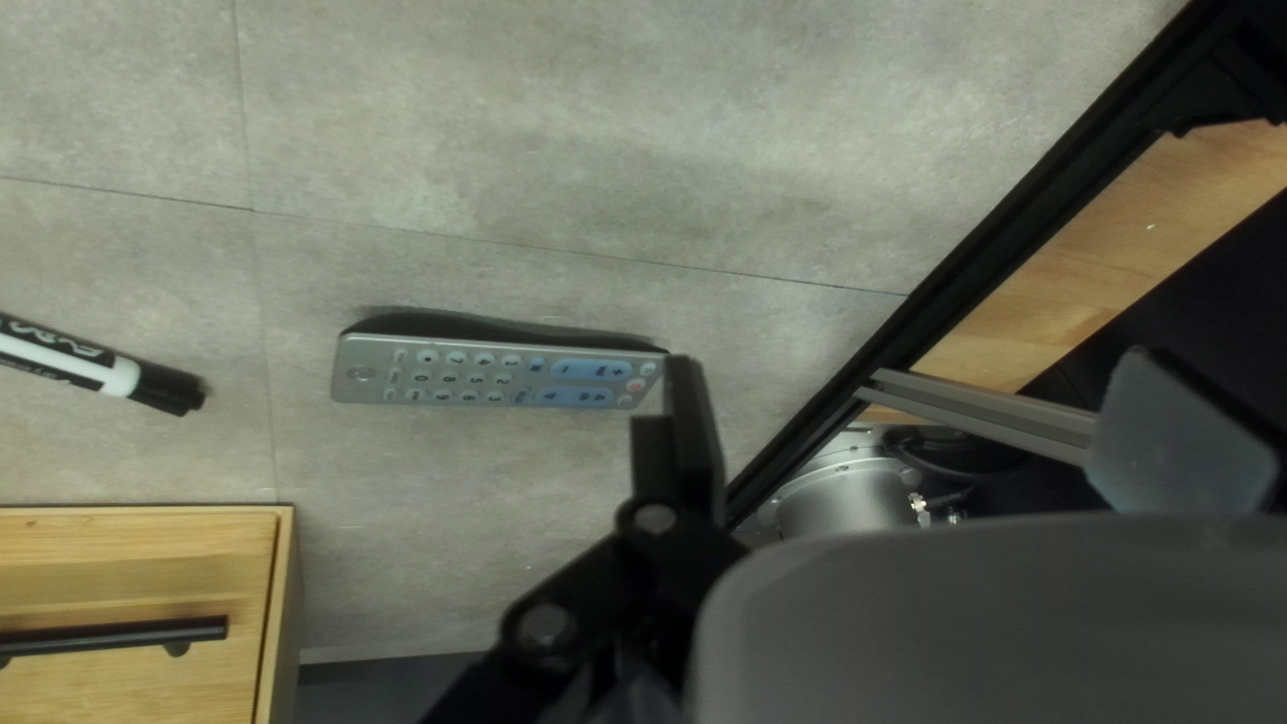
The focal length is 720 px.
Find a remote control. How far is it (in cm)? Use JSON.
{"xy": [417, 358], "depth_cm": 30.3}
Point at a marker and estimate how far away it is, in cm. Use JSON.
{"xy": [42, 352], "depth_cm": 28.3}
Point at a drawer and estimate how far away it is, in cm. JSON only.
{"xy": [104, 566], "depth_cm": 38.9}
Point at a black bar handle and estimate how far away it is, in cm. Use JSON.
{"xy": [171, 632], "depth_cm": 35.8}
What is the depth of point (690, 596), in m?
0.098
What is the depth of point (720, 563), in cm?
10.0
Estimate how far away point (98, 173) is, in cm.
23.8
